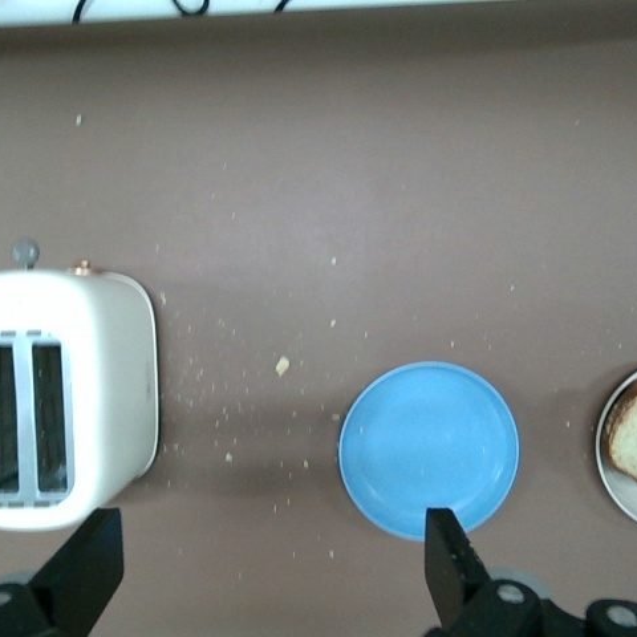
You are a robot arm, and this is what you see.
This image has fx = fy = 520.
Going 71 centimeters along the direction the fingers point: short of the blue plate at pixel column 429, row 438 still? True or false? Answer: false
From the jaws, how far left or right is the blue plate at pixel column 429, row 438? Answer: 0.147 meters right
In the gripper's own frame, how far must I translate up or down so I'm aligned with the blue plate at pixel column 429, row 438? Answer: 0.104 meters down
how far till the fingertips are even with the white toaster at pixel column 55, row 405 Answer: 0.283 meters
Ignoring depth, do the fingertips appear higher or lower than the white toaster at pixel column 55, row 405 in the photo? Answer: lower
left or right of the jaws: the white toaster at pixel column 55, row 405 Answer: left
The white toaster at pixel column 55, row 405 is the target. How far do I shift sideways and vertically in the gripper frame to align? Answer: 0.213 meters left, then 0.034 meters down
